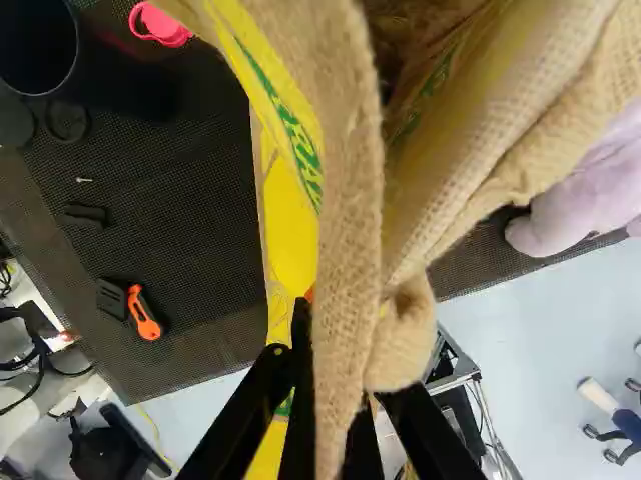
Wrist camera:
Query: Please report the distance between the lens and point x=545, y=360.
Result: 123.1 centimetres
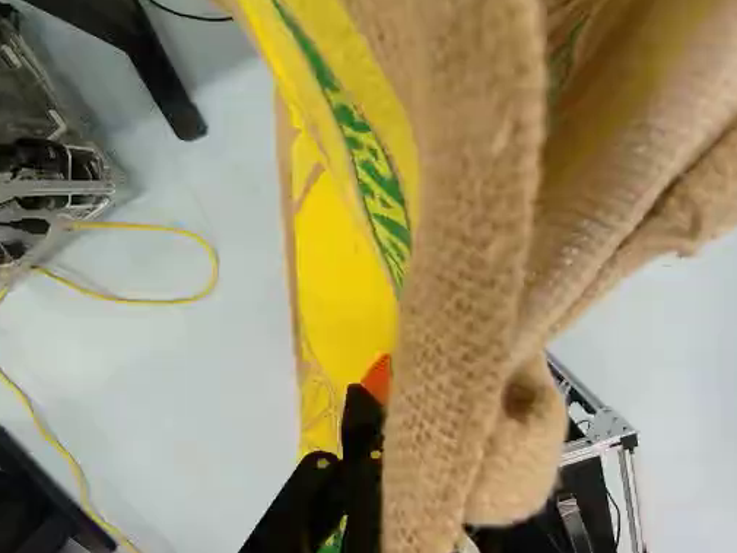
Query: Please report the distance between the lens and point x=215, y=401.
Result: 108.3 centimetres
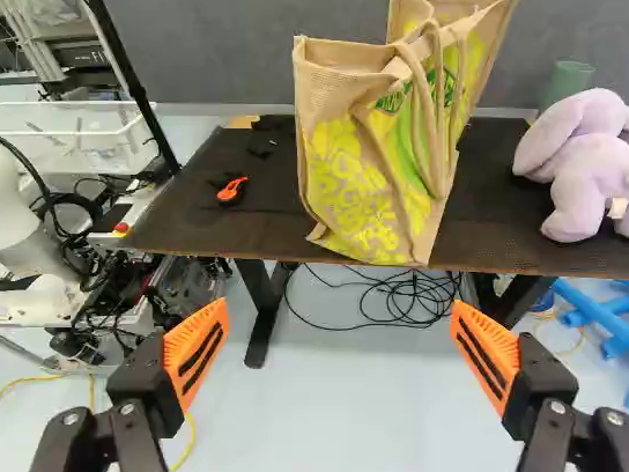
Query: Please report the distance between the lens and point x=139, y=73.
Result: 102.4 centimetres
